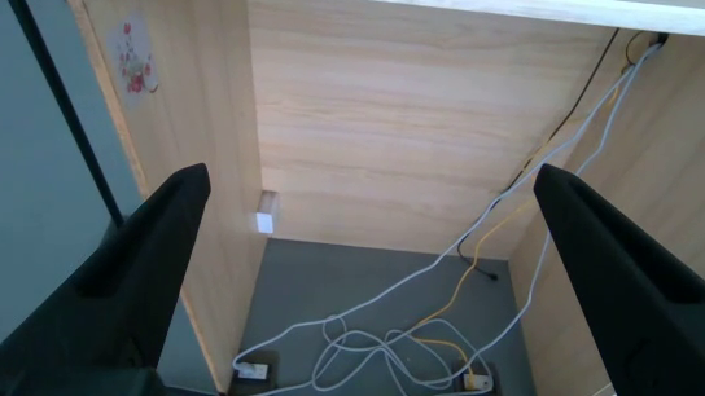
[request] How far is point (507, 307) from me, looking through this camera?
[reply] It's roughly 1241 millimeters from the lens.
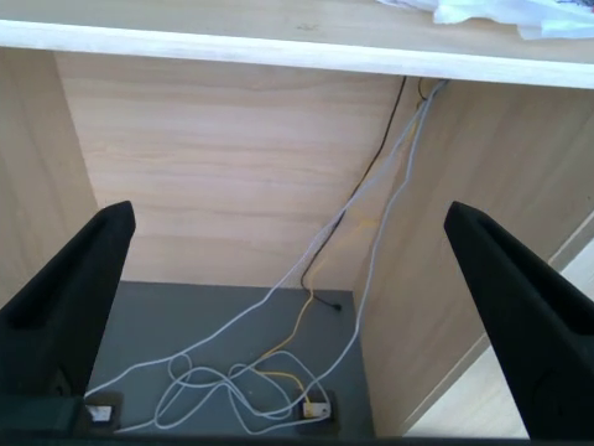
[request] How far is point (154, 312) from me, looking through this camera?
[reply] It's roughly 1198 millimeters from the lens.
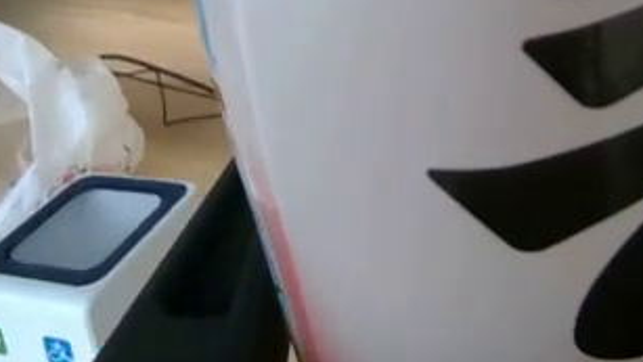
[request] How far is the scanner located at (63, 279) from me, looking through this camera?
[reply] It's roughly 396 millimeters from the lens.
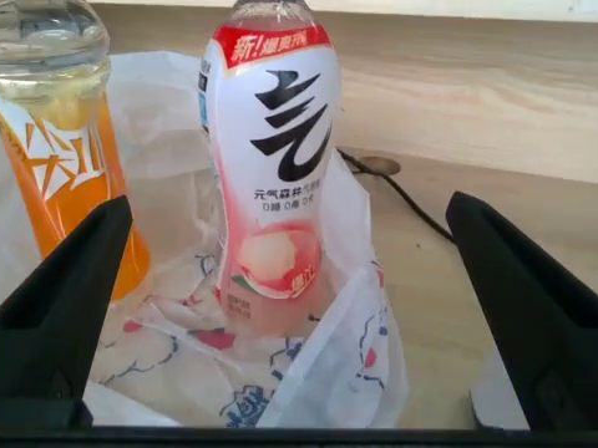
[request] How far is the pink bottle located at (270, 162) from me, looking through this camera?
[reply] It's roughly 190 millimeters from the lens.
